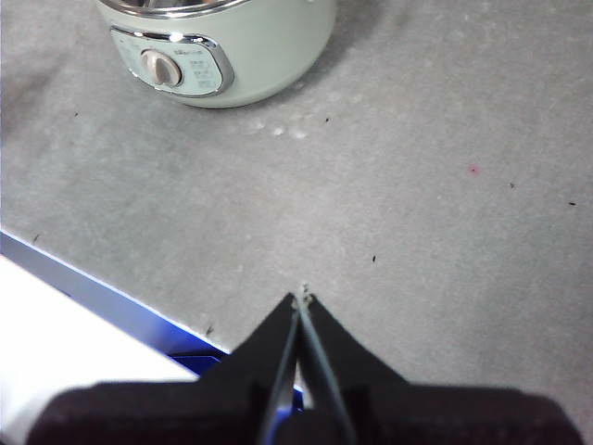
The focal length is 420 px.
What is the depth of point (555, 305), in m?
0.345
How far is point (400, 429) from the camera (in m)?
0.053
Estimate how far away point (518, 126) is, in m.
0.416
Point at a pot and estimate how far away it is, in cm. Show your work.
Pixel: (251, 56)
Endpoints: (119, 54), (320, 54)
Apparent span = 320 - 119 = 201 px
True span ≈ 20.3 cm
Distance = focal length · true span / apparent span = 420 · 20.3 / 201 = 42.4 cm
